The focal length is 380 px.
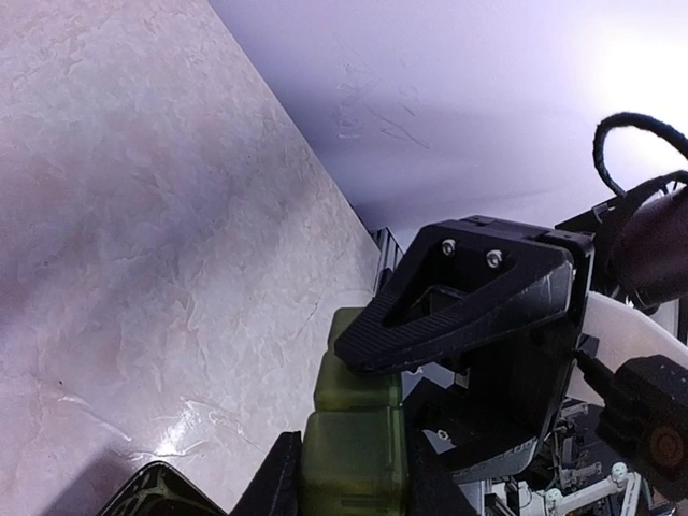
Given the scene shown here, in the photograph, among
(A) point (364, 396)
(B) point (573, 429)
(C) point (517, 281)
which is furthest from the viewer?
(B) point (573, 429)

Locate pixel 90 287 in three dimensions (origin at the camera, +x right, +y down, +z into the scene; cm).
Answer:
(-16.2, 1.8, 20.4)

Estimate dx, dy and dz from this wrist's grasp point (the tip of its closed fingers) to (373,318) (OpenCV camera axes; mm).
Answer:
(8, -32, 24)

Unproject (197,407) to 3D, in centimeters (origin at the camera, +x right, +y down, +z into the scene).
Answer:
(-10.5, 10.6, 24.1)

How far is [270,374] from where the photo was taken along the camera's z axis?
320 mm

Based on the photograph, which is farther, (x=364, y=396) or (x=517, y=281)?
(x=517, y=281)

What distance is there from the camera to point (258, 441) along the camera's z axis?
276 mm

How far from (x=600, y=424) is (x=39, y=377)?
264 mm

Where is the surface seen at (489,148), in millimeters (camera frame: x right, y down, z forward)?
(250, -191, 611)

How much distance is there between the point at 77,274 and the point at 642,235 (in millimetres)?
335

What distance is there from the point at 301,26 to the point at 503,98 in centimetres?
35.0

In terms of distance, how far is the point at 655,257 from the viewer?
0.159m

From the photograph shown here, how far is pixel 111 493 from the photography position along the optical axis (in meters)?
0.159

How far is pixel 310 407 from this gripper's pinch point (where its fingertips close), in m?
0.270

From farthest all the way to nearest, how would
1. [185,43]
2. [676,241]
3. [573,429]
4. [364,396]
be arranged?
[573,429] > [185,43] > [676,241] > [364,396]

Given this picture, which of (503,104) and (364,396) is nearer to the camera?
(364,396)

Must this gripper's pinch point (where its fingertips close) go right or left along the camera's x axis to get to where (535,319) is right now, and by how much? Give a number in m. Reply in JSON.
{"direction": "right", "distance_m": 0.062}

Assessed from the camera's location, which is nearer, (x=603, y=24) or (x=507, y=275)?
(x=507, y=275)

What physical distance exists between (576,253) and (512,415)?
77 millimetres

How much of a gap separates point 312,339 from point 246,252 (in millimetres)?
116

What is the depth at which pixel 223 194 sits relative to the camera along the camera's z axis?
0.353m

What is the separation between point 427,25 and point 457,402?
55.2 centimetres

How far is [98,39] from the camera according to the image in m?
0.258

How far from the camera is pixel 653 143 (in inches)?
20.70

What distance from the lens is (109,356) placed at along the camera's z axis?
0.198 m

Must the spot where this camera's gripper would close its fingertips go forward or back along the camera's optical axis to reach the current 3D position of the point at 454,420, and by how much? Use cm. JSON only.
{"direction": "forward", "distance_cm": 6.1}

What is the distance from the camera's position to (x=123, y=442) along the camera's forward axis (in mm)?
183
